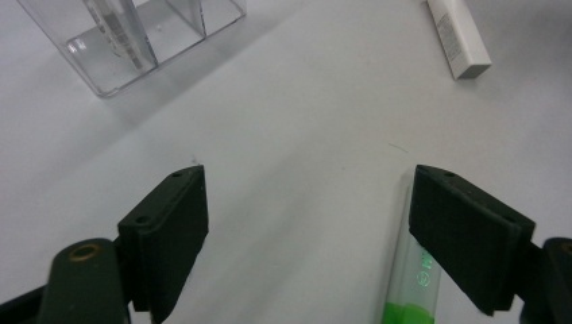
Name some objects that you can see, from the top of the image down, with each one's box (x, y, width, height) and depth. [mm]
clear acrylic holder: [19, 0, 227, 97], 181 mm
small white box: [428, 0, 63, 80], 216 mm
green transparent tube: [382, 190, 59, 134], 156 mm

